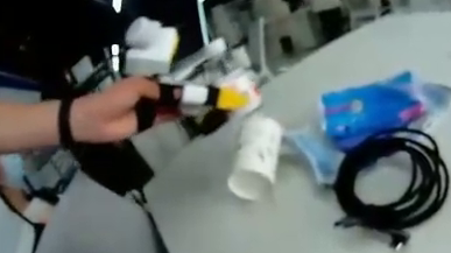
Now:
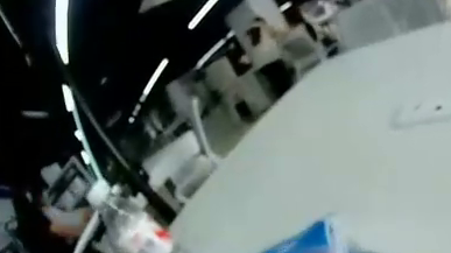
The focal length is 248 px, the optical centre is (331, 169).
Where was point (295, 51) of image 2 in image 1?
[353, 3]
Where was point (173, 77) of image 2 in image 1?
[219, 1]
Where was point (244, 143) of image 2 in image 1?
[318, 53]
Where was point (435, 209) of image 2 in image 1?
out of view
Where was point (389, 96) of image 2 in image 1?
[446, 43]
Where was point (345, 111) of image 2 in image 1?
[412, 44]
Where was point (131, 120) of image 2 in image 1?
hidden
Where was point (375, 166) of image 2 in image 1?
[435, 70]
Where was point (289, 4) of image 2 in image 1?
out of view
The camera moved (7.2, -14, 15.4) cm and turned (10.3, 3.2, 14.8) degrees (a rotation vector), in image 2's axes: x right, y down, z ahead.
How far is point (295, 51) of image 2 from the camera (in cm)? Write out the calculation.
Same point in image 1: (353, 3)
Lens distortion: too large to triangulate
Depth ≈ 265.8 cm
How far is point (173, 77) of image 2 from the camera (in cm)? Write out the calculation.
Same point in image 1: (219, 1)
Lens distortion: too large to triangulate
Depth ≈ 344.7 cm
